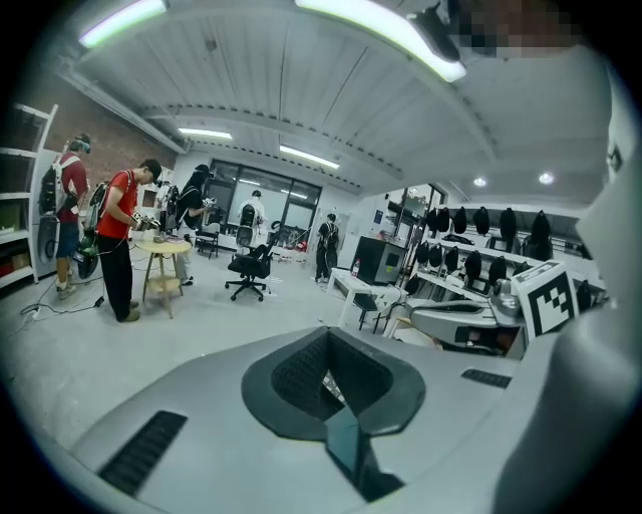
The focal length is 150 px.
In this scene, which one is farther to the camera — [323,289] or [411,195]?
[411,195]

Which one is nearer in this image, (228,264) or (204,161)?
(228,264)

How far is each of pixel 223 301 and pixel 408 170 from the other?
12.926ft

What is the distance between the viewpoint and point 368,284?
1.574 meters

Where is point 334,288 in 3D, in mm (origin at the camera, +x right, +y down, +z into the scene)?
(225, 760, 3347)

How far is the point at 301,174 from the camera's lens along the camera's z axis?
4143 millimetres

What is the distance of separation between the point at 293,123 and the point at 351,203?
3025mm

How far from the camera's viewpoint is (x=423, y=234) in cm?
167.6

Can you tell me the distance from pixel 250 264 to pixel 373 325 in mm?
2029

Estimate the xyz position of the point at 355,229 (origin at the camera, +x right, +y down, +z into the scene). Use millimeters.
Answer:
(1012, -828, 4841)

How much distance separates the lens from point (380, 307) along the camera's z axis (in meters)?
1.520

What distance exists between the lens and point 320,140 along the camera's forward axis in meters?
2.304

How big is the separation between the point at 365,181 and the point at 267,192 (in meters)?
2.852

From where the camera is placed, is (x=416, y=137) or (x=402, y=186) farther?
(x=402, y=186)

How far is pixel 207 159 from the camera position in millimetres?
3312

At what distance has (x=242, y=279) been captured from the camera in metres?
2.473

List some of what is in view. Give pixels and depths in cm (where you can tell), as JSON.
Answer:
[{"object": "office chair", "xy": [251, 268], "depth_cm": 190.8}, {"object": "round table", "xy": [162, 247]}]

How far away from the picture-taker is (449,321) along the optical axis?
0.449 feet
